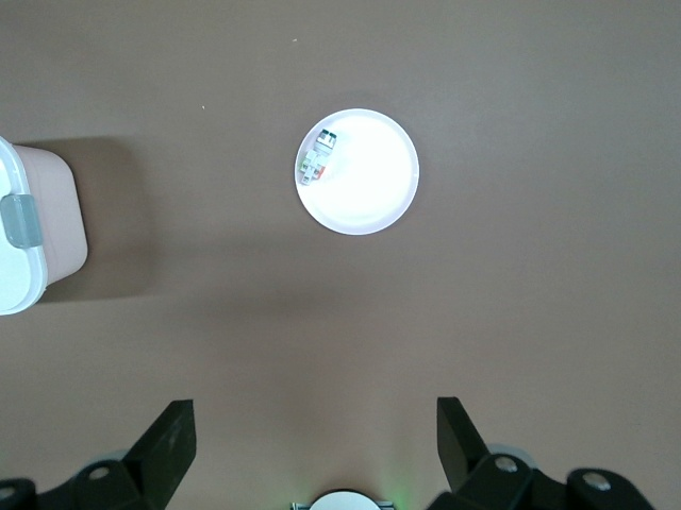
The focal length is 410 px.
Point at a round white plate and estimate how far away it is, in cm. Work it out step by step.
Position in the image: (367, 185)
Edges: (356, 109), (356, 234)
Apparent size = 234 - 109 = 125 px
True size ≈ 18.4 cm
Distance = focal length * true size / apparent size = 410 * 18.4 / 125 = 60.4 cm
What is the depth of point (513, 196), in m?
0.625
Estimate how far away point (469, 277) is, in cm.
65.3
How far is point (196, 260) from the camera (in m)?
0.665
